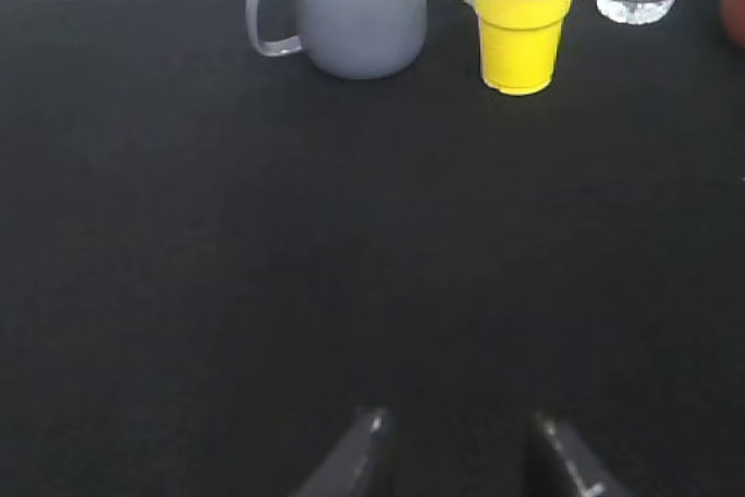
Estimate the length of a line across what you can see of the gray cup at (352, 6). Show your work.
True span: about 11.3 cm
Edge pixels: (247, 6), (425, 6)
Span in the image = 425 - 247 = 178 px
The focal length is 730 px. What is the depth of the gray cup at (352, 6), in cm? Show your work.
Depth = focal length * true span / span in the image = 730 * 11.3 / 178 = 46.3 cm
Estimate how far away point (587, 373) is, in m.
0.33
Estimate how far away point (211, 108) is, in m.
0.48
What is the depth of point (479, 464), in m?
0.30
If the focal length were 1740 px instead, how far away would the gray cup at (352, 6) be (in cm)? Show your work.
Depth = focal length * true span / span in the image = 1740 * 11.3 / 178 = 110.5 cm
